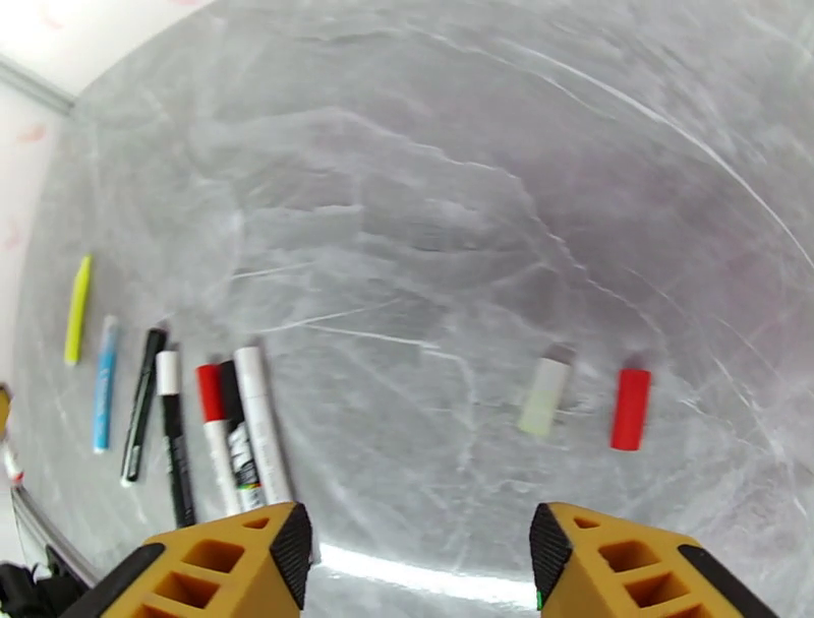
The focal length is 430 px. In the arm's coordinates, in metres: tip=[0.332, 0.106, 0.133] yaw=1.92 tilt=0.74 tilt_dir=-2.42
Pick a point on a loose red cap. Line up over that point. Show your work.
Loose red cap: at (630, 409)
Where the gripper would land: (500, 454)
Error right in the picture ≈ 0.066 m
Error up in the picture ≈ 0.021 m
Picture right, in the arm's axes = (cos(yaw), sin(yaw)) = (cos(1.92), sin(1.92)) = (-0.342, 0.940)
Picture up, in the arm's axes = (-sin(yaw), cos(yaw)) = (-0.940, -0.342)
Move = error right · picture right + error up · picture up = 0.066 · (-0.342, 0.940) + 0.021 · (-0.940, -0.342) = (-0.042, 0.055) m
Target = tip + move = (0.332, 0.106) + (-0.042, 0.055) = (0.290, 0.161) m
Length of the move = √((-0.042)² + 0.055²) = 0.069 m
Lined up to begin with (within 0.02 m)? 0.069 ≥ 0.02, so no
